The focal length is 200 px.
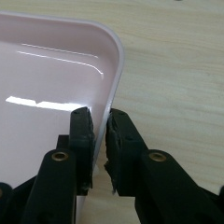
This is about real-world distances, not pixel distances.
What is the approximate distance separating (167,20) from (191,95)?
0.289 ft

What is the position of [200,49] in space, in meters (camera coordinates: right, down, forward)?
(0.088, -0.063, 0.222)

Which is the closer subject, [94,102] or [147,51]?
[94,102]

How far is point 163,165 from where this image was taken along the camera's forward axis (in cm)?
7.1

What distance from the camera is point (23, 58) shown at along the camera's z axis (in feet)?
0.586

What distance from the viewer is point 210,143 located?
20.1cm

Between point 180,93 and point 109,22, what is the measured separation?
0.113 m

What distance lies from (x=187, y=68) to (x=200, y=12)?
0.066 metres

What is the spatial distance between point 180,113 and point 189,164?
48 mm

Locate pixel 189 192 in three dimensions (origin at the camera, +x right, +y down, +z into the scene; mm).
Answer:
(21, 22, 59)

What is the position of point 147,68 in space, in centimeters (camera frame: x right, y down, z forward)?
(3.5, -4.5, 22.0)

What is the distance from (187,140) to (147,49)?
0.102m

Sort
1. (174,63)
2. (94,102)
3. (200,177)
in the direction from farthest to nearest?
(174,63)
(200,177)
(94,102)

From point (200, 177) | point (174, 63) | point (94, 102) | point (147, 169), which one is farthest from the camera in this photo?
point (174, 63)

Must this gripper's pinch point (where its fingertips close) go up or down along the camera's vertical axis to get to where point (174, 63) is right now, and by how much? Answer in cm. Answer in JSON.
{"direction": "up", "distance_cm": 5.6}

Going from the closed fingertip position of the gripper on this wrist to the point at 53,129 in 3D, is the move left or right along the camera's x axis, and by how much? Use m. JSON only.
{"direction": "left", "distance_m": 0.042}

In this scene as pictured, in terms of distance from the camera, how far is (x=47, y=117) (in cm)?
17.4

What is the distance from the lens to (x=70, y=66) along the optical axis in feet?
0.577

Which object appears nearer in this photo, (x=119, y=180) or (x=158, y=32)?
(x=119, y=180)

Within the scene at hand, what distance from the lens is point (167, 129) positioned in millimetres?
205

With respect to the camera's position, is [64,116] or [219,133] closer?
[64,116]

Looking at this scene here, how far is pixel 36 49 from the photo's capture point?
0.179m

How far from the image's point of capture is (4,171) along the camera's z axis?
163 millimetres

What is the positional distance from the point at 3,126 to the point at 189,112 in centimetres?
17.5

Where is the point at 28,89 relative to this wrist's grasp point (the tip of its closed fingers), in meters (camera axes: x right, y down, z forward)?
(-0.067, -0.027, 0.064)

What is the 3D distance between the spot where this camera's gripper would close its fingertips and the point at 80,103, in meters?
0.066

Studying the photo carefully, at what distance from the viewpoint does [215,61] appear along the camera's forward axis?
8.61 inches
